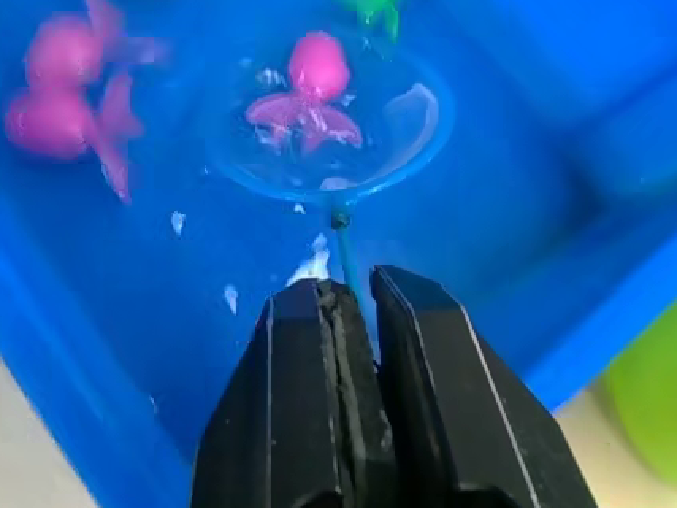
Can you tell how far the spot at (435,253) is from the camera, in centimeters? approx. 19.6 cm
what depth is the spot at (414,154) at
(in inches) approx. 7.8 in
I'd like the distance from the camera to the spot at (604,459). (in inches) approx. 8.2 in
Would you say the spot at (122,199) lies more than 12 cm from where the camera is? yes
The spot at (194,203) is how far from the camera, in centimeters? approx. 17.9 cm
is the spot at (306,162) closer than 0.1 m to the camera no
